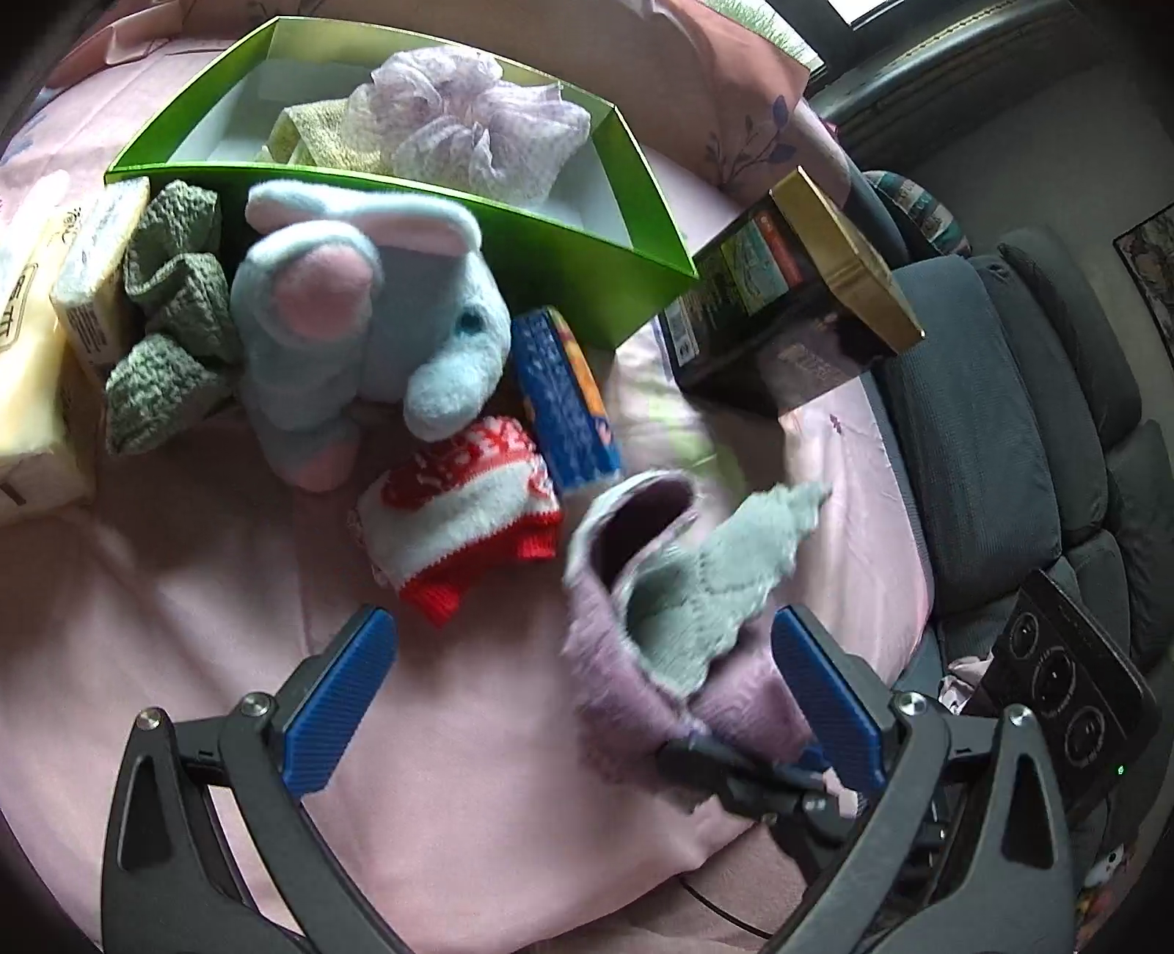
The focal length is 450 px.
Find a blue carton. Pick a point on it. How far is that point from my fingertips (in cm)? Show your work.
Where the fingertips would meet: pixel (588, 597), depth ~ 13.1 cm
Blue carton: pixel (566, 397), depth ~ 16.3 cm
Ahead = object depth - fingertip depth = 16.3 - 13.1 = 3.2 cm
Right of the fingertips ~ -0.8 cm
Down from the fingertips ~ -6.5 cm
Total distance = sqrt(ahead**2 + right**2 + down**2) = sqrt(3.2**2 + (-0.8)**2 + (-6.5)**2) = 7.3 cm
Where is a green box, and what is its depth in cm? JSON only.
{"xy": [588, 272], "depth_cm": 19.0}
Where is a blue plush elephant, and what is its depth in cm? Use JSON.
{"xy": [353, 323], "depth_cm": 9.5}
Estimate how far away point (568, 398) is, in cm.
16.3
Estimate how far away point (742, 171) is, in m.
0.514
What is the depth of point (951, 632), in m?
0.637
